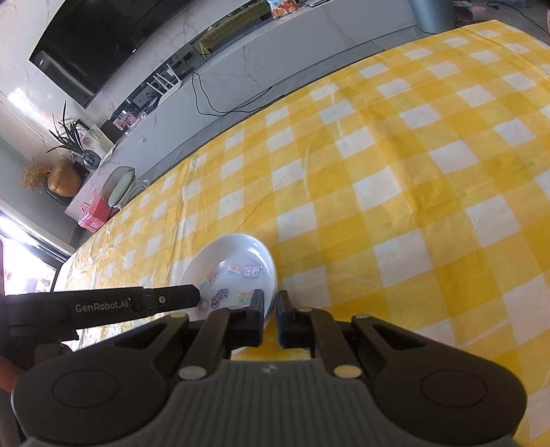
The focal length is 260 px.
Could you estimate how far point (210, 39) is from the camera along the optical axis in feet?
4.22

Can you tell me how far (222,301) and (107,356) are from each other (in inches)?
4.76

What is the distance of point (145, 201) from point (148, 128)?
1350 millimetres

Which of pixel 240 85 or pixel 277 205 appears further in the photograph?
pixel 240 85

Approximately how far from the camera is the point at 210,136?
1389 millimetres

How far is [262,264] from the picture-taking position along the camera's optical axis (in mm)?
174

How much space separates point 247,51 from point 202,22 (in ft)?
1.35

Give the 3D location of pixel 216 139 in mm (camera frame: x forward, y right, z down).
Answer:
(354, -82, -119)

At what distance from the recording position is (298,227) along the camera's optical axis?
0.628 ft

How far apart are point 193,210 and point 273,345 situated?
18.7 cm

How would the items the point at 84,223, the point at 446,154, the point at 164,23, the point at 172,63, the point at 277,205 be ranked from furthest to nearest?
the point at 84,223 > the point at 172,63 > the point at 164,23 > the point at 277,205 > the point at 446,154

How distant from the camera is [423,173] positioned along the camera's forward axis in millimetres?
157

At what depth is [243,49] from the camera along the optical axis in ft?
3.80

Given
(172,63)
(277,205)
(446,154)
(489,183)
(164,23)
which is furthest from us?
(172,63)

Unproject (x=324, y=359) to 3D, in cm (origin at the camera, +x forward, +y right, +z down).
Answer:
(6.1, 1.3, 3.5)

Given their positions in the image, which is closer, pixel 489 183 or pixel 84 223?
pixel 489 183

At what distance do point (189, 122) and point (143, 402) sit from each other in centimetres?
164.5

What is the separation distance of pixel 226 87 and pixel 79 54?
3.619 feet

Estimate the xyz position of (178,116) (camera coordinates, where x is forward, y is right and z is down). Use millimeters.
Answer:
(1427, -574, -652)

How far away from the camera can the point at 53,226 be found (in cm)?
192.2

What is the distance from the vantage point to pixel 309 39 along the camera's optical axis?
3.704ft

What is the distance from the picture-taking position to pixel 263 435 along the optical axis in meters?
0.04

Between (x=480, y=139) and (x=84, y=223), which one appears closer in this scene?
(x=480, y=139)
